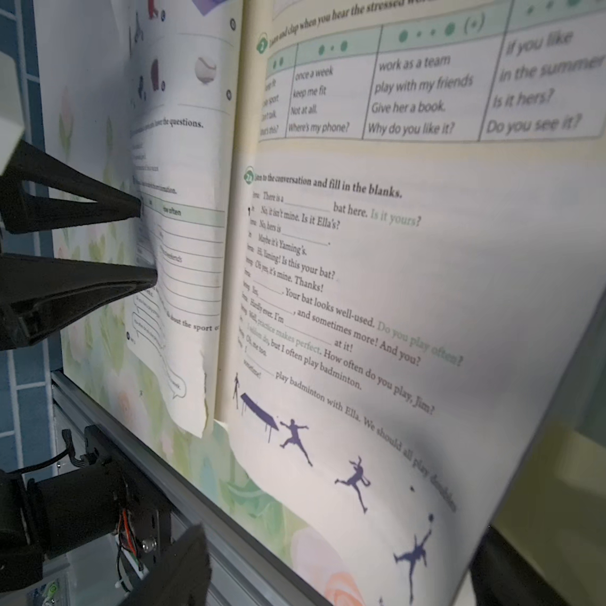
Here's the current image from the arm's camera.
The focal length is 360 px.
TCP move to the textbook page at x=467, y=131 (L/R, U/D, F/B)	right: 3.8 cm, up: 8.9 cm, forward: 4.8 cm
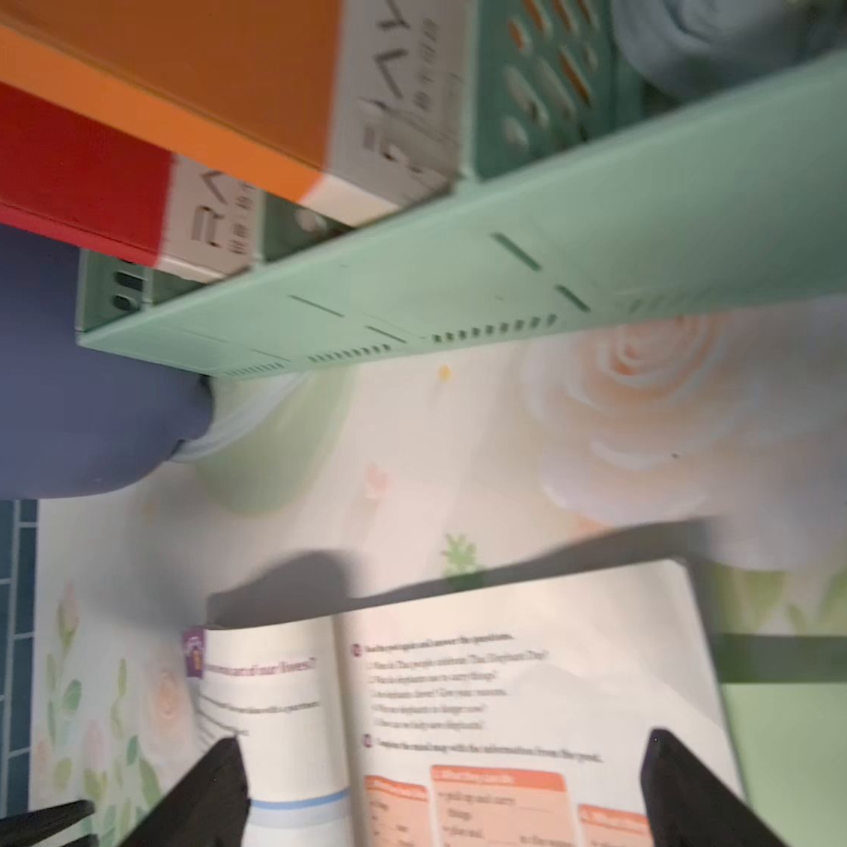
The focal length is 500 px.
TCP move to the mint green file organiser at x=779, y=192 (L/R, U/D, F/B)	right: 6.9 cm, up: 8.8 cm, forward: 4.8 cm
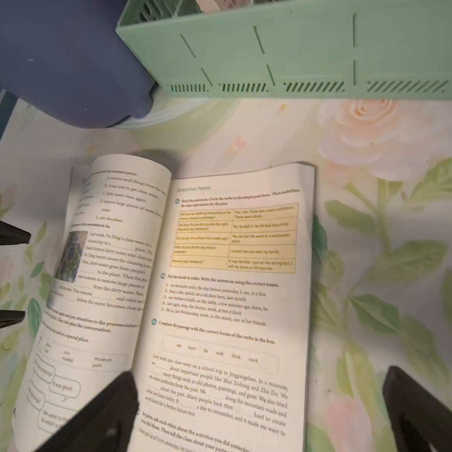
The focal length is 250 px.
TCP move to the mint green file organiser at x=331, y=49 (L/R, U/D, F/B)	right: 6.4 cm, up: 12.0 cm, forward: 18.8 cm
